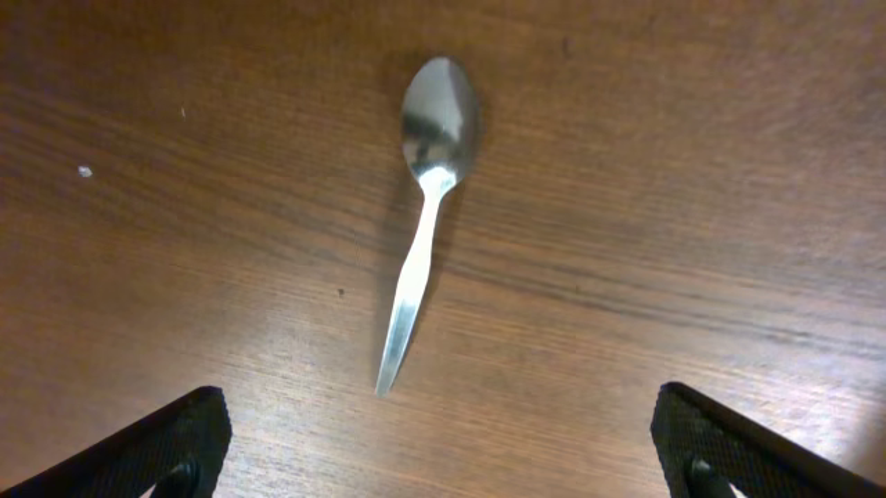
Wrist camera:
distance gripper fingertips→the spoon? approx 96 mm
